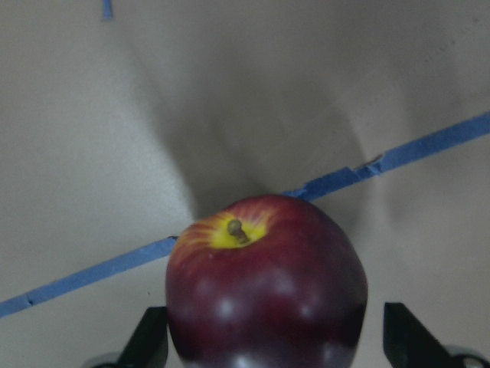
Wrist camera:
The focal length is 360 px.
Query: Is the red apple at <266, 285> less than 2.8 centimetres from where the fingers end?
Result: nope
